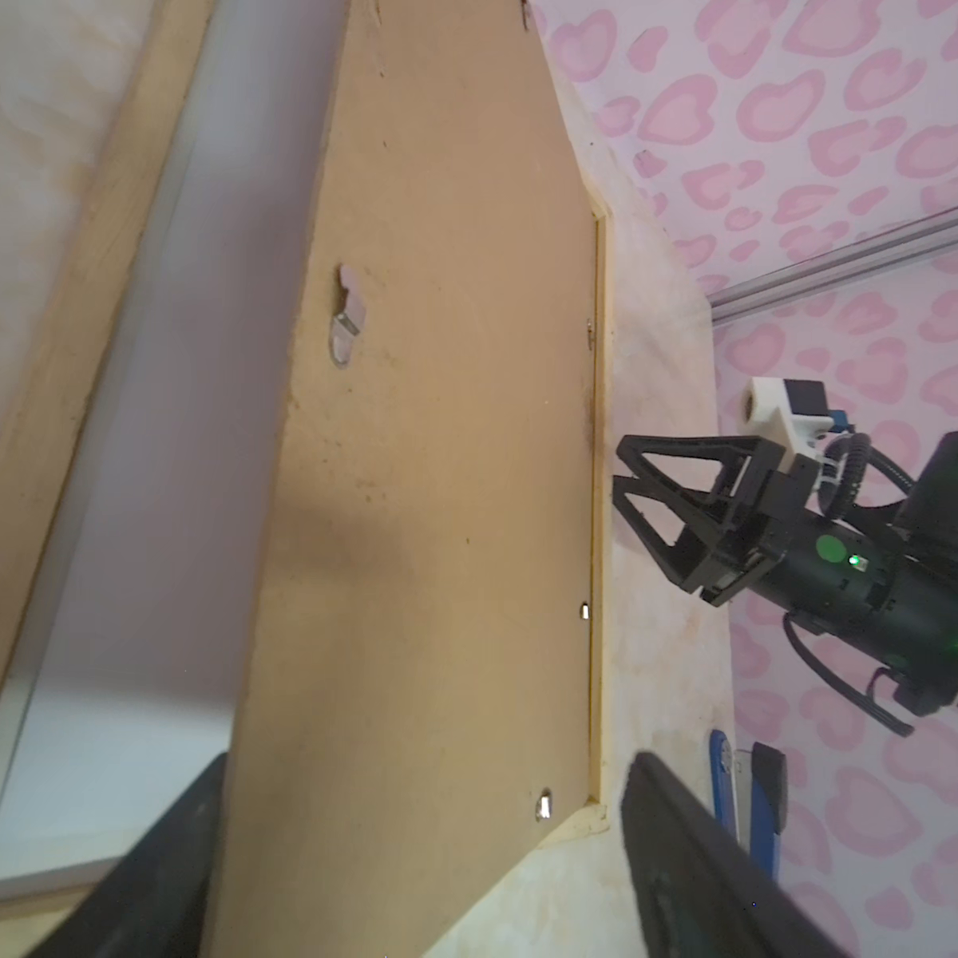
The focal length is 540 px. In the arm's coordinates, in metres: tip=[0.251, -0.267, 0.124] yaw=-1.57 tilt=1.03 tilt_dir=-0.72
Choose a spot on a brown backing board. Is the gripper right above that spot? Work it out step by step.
Brown backing board: at (413, 720)
Going straight down, the gripper lands at: (365, 772)
Error right in the image ≈ 0.019 m
Error up in the image ≈ 0.006 m
Image right, in the arm's axes = (cos(yaw), sin(yaw)) = (cos(-1.57), sin(-1.57)) = (0.001, -1.000)
Image up, in the arm's axes = (-sin(yaw), cos(yaw)) = (1.000, 0.001)
Move = error right × image right + error up × image up = 0.019 × (0.001, -1.000) + 0.006 × (1.000, 0.001) = (0.006, -0.019) m
New position = tip + move = (0.251, -0.267) + (0.006, -0.019) = (0.257, -0.286) m
Length of the move = √(0.006² + (-0.019)²) = 0.01992 m
Lined up (within 0.02 m)? 0.01992 < 0.02, so yes
